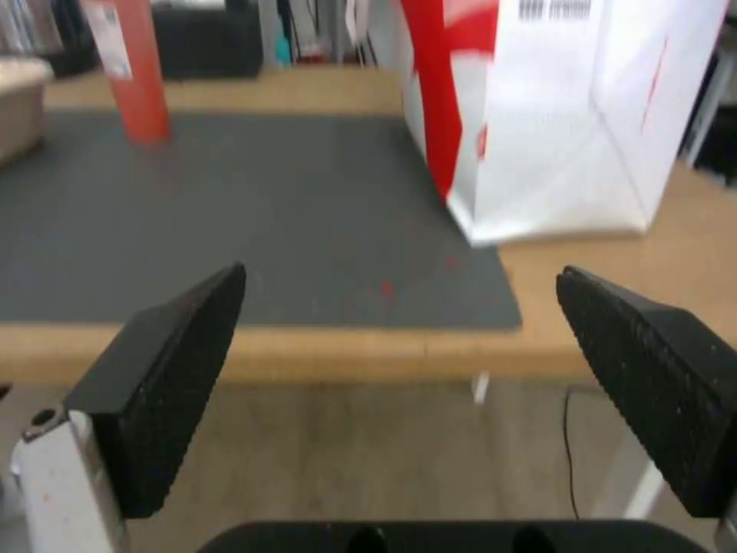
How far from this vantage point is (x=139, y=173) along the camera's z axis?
0.451m

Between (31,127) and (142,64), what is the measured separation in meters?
0.152

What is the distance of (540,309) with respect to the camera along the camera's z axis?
0.308 meters

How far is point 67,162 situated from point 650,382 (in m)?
0.602

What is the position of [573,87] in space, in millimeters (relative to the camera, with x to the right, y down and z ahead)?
(172, -120, 314)

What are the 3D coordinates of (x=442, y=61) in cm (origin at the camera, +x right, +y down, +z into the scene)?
(6.5, -14.4, 33.5)

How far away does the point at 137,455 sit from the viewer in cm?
7.1

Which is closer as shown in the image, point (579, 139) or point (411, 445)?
point (579, 139)

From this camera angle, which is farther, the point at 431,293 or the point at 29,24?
the point at 29,24

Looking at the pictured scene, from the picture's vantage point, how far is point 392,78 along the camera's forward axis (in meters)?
0.782

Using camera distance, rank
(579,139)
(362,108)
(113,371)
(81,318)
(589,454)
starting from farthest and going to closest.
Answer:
(589,454) > (362,108) > (579,139) > (81,318) > (113,371)

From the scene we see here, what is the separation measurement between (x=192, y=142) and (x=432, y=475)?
36.43 inches

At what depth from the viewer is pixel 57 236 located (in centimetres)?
35.9

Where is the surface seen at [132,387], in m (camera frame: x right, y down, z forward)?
(-0.046, 0.016, 0.072)

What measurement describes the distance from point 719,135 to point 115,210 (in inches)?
81.55

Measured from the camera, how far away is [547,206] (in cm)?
35.9

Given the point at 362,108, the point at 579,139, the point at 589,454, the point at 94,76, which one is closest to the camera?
the point at 579,139

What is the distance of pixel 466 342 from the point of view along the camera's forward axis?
28.1cm

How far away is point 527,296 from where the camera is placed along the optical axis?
32.0 cm

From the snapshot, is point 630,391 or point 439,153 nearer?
point 630,391

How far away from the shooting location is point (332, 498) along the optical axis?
103.4cm

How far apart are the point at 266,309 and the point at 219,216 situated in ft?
0.450

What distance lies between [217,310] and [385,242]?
0.897 feet
